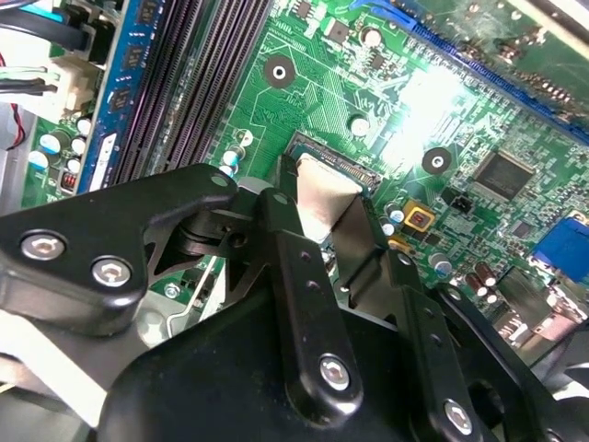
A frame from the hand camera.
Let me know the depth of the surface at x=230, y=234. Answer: 10.9 centimeters
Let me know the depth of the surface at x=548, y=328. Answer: 15.4 centimeters
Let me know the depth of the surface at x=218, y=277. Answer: 18.0 centimeters
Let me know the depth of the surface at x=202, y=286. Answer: 18.6 centimeters
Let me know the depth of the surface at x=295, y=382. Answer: 6.1 centimeters
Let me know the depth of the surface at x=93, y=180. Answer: 13.6 centimeters
